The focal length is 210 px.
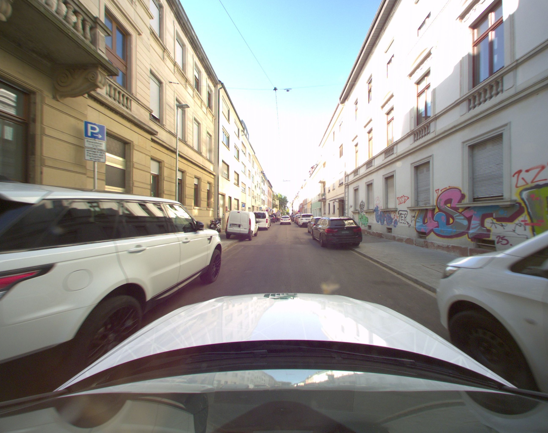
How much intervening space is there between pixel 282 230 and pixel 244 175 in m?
13.9

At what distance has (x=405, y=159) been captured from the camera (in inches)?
394

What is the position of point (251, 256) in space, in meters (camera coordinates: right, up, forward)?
(-1.01, -1.54, 7.78)

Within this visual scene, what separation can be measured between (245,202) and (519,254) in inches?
1042

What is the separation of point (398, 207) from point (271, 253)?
726cm

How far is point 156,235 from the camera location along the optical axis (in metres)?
2.70

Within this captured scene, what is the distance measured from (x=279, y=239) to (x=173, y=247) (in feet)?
33.5

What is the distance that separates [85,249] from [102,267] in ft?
0.70

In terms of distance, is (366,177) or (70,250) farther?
(366,177)

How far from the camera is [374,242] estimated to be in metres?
10.9

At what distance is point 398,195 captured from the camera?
35.1 ft

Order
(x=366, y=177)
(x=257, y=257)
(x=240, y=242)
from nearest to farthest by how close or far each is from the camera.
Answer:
(x=257, y=257) < (x=240, y=242) < (x=366, y=177)

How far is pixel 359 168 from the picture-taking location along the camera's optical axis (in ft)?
53.5

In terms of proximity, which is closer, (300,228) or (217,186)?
(217,186)

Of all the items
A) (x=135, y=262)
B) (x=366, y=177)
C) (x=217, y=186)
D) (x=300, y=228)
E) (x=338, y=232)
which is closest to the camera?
(x=135, y=262)

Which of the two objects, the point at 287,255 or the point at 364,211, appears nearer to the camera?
the point at 287,255

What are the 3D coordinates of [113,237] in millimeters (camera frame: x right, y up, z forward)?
(-1605, -209, 1997)

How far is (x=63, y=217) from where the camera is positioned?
1.70m

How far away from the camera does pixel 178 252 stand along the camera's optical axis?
311cm

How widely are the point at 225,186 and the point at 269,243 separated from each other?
10.9 m

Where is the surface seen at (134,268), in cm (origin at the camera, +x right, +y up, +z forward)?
(-154, -57, 221)

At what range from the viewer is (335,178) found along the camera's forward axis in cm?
2444

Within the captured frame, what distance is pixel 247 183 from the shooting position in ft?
106
